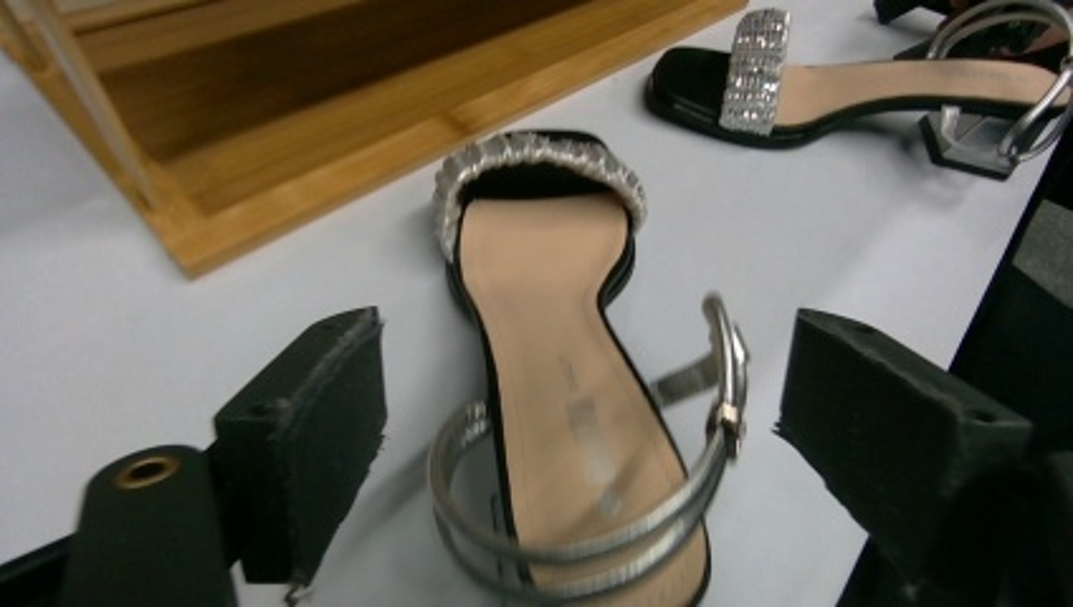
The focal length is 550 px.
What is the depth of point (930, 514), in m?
0.067
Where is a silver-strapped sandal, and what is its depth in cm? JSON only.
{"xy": [578, 400], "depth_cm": 17.4}
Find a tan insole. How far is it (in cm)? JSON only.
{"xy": [593, 469], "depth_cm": 15.7}
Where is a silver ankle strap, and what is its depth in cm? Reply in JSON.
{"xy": [661, 532], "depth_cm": 13.6}
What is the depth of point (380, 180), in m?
0.277
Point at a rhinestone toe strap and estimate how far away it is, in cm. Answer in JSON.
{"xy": [757, 54], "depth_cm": 32.4}
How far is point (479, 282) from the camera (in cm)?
22.1
